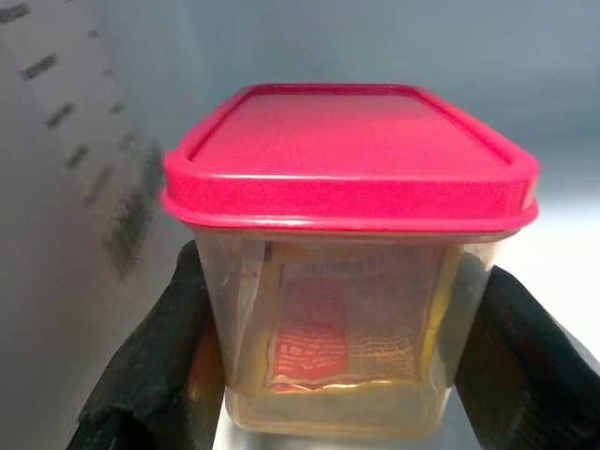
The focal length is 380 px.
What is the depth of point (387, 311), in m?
0.073
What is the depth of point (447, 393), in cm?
8.4
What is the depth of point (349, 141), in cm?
6.9
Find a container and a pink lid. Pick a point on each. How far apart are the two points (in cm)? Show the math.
Container: pixel (349, 210), depth ≈ 5.5 cm
Pink lid: pixel (369, 158), depth ≈ 6.1 cm
Gap across the image ≈ 0.9 cm
Depth gap = 6.1 - 5.5 = 0.6 cm
Distance = √(gap across the image² + depth gap²) = √(0.9² + 0.6²) = 1.1 cm
